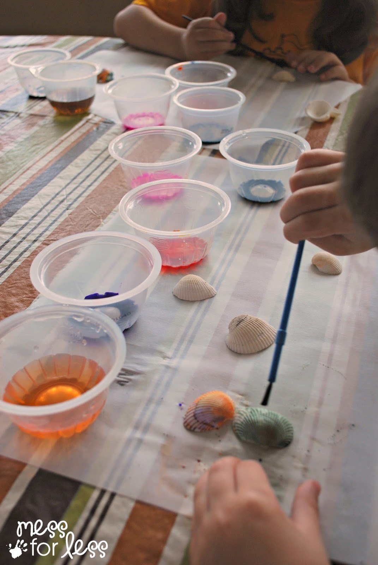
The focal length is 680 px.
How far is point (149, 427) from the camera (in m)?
0.431
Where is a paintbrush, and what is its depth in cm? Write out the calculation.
Pixel: (283, 324)
Edge pixels: (264, 405), (301, 241)
Size in pixels = sqrt((301 - 264)^2 + (405 - 241)^2) = 168 px
Real size: about 10.9 cm
Distance = focal length * real size / size in pixels = 680 * 10.9 / 168 = 44.1 cm
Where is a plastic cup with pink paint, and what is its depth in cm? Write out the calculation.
Pixel: (177, 218)
Edge pixels: (119, 209), (219, 224)
Size in pixels = sqrt((219 - 119)^2 + (224 - 209)^2) = 101 px
Real size: about 8.6 cm
Distance = focal length * real size / size in pixels = 680 * 8.6 / 101 = 57.9 cm
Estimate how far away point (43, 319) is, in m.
0.461
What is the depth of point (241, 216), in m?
0.613
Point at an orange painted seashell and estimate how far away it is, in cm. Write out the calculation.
Pixel: (209, 412)
Edge pixels: (184, 425), (232, 400)
Size in pixels = sqrt((232 - 184)^2 + (425 - 400)^2) = 54 px
Real size: about 3.5 cm
Distance = focal length * real size / size in pixels = 680 * 3.5 / 54 = 44.1 cm
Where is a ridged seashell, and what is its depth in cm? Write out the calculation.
Pixel: (263, 427)
Edge pixels: (234, 419), (293, 435)
Size in pixels = sqrt((293 - 234)^2 + (435 - 419)^2) = 61 px
Real size: about 3.8 cm
Distance = focal length * real size / size in pixels = 680 * 3.8 / 61 = 42.4 cm
